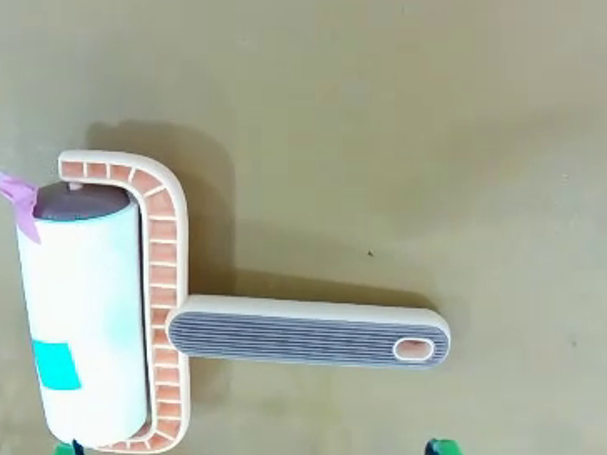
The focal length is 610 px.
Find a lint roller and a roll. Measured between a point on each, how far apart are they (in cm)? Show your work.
Lint roller: pixel (115, 209), depth ≈ 20.6 cm
Roll: pixel (82, 284), depth ≈ 20.8 cm
Difference in the image plane ≈ 2.9 cm
Depth difference = 20.8 - 20.6 = 0.2 cm
Straight-line distance = √(difference in the image plane² + depth difference²) = √(2.9² + 0.2²) = 2.9 cm
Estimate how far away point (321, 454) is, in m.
0.294
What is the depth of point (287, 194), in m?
0.240
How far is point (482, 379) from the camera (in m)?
0.269
